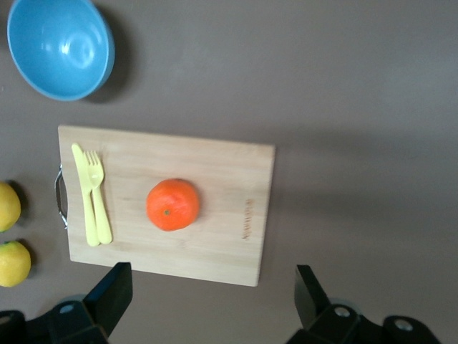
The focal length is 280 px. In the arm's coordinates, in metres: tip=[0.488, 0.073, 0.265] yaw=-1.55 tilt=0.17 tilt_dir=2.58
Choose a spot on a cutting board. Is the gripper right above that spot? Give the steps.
Cutting board: pixel (218, 249)
Spot straight below the gripper: (240, 176)
Offset right in the picture ≈ -0.039 m
Offset up in the picture ≈ -0.123 m
Picture right, in the arm's axes = (cos(yaw), sin(yaw)) = (cos(-1.55), sin(-1.55)) = (0.021, -1.000)
Picture up, in the arm's axes = (-sin(yaw), cos(yaw)) = (1.000, 0.021)
Move = offset right × picture right + offset up × picture up = -0.039 × (0.021, -1.000) + (-0.123) × (1.000, 0.021) = (-0.124, 0.036) m
Target = tip + move = (0.488, 0.073) + (-0.124, 0.036) = (0.364, 0.109) m
Distance to move = √((-0.124)² + 0.036²) = 0.129 m
Lined up (within 0.02 m)? 0.129 ≥ 0.02, so no
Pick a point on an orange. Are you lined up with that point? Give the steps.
Orange: pixel (172, 201)
Spot straight below the gripper: (240, 176)
Offset right in the picture ≈ -0.090 m
Offset up in the picture ≈ -0.022 m
Picture right, in the arm's axes = (cos(yaw), sin(yaw)) = (cos(-1.55), sin(-1.55)) = (0.021, -1.000)
Picture up, in the arm's axes = (-sin(yaw), cos(yaw)) = (1.000, 0.021)
Move = offset right × picture right + offset up × picture up = -0.090 × (0.021, -1.000) + (-0.022) × (1.000, 0.021) = (-0.024, 0.090) m
Target = tip + move = (0.488, 0.073) + (-0.024, 0.090) = (0.464, 0.163) m
Distance to move = √((-0.024)² + 0.090²) = 0.093 m
Lined up (within 0.02 m)? 0.093 ≥ 0.02, so no
